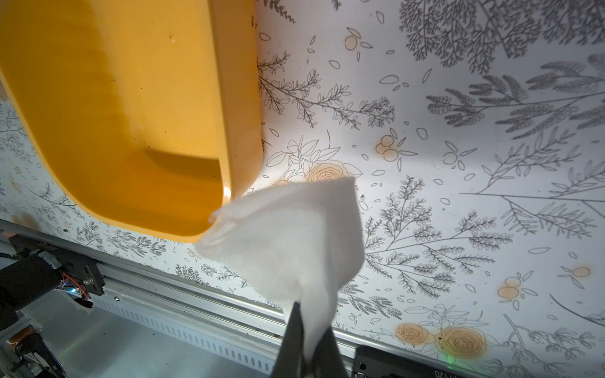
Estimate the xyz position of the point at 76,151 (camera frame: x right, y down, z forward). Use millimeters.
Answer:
(-182, -30, 168)

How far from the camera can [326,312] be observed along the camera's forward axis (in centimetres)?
7.5

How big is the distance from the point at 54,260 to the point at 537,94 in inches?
23.89

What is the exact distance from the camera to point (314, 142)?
6.36 inches

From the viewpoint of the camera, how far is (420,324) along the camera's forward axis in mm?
198

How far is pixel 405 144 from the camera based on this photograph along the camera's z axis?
14.5 cm

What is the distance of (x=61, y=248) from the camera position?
0.350 metres

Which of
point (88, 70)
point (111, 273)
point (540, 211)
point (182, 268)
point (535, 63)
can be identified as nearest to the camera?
point (535, 63)

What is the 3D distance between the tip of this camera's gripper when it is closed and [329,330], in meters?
0.022

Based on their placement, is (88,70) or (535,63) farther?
(88,70)

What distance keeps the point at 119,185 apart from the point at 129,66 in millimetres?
94

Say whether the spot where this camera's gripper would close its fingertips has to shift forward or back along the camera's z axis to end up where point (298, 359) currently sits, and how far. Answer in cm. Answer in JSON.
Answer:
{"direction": "back", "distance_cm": 3.1}

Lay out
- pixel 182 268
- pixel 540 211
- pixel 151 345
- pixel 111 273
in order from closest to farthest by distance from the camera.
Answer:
pixel 540 211
pixel 182 268
pixel 111 273
pixel 151 345

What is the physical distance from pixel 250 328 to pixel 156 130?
9.82 inches

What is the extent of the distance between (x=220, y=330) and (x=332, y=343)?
29.8 centimetres

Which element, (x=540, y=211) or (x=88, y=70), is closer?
(x=540, y=211)

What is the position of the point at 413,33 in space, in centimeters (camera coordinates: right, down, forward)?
(6.2, -8.5, 12.2)

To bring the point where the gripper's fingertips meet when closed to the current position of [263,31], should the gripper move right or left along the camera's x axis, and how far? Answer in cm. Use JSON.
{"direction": "left", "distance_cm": 2.9}

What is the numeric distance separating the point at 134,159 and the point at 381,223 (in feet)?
0.768

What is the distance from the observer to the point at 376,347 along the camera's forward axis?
0.226 metres

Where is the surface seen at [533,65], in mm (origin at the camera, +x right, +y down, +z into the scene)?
(122, -62, 113)

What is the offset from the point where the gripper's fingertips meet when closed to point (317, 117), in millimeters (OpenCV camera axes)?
(8, -100, 59)

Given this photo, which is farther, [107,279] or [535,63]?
[107,279]

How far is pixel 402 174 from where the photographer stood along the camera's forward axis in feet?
0.502

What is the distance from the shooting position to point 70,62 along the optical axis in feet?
0.522

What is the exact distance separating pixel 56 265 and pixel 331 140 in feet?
1.599

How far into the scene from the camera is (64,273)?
347 millimetres
